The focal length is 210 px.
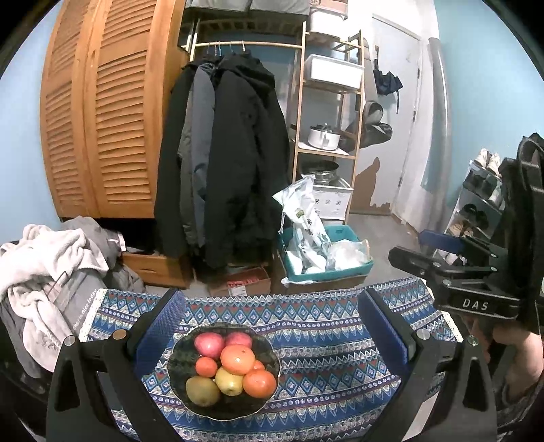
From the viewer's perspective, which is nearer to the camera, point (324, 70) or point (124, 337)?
point (124, 337)

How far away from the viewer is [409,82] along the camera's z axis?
121.5 cm

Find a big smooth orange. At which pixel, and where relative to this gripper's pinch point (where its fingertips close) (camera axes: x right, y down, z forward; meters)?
(237, 359), offset (-0.062, 0.208, 0.202)

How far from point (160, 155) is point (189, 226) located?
10.65 inches

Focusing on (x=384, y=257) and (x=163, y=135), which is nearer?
(x=163, y=135)

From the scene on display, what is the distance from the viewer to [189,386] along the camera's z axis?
0.987 feet

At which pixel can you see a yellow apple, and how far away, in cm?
[230, 380], 32.3 cm

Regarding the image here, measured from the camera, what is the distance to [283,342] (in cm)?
44.4

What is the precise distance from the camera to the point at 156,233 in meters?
0.96

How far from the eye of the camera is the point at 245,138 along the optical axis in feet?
2.00

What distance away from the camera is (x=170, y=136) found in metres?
0.58

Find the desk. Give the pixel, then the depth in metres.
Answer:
[323,340], 0.472 metres

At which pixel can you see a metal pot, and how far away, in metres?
(324, 136), 0.841 metres

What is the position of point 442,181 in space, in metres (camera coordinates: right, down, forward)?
(1.377, -0.390, 1.222)

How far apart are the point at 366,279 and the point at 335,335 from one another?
82.9 centimetres

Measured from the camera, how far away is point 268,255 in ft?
3.23

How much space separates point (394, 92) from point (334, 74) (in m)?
1.21

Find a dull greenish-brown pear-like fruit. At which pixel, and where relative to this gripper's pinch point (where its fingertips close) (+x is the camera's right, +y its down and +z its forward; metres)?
(203, 390), offset (-0.129, 0.275, 0.167)

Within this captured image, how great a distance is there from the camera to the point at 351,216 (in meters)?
1.89

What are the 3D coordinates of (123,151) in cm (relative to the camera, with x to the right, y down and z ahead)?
(-55.4, -29.3, 60.4)

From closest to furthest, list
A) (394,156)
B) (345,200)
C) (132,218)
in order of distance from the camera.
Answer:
(132,218)
(345,200)
(394,156)

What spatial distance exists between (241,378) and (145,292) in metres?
0.84
